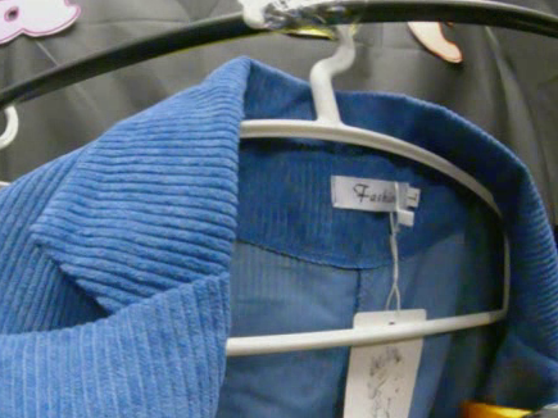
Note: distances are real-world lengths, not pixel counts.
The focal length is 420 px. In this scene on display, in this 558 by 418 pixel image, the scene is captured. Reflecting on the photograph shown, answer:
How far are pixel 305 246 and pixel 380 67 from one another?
65.5 centimetres

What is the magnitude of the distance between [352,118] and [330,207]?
0.148ft

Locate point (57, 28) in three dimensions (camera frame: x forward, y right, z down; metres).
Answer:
(0.516, -0.292, -0.334)

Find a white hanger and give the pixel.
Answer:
[381,139]

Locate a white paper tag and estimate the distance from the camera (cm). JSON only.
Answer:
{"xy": [377, 390], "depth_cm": 18.5}

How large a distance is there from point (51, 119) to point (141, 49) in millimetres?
381

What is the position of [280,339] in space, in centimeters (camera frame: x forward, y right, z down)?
(16.1, 0.3, 5.8)

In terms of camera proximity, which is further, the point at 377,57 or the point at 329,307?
the point at 377,57

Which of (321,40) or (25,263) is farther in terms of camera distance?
(321,40)

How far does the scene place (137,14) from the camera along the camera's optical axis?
57.0 cm

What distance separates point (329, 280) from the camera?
179 millimetres

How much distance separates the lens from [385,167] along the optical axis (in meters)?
0.181

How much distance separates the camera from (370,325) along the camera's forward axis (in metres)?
0.185

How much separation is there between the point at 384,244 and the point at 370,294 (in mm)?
26

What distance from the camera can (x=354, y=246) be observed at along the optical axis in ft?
0.605

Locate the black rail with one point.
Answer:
(421, 10)

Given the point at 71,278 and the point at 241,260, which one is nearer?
the point at 71,278

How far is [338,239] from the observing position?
182 millimetres

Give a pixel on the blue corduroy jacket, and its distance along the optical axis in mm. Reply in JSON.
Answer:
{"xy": [87, 378], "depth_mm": 81}

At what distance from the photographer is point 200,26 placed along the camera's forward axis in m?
0.187

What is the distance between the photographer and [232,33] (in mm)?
188
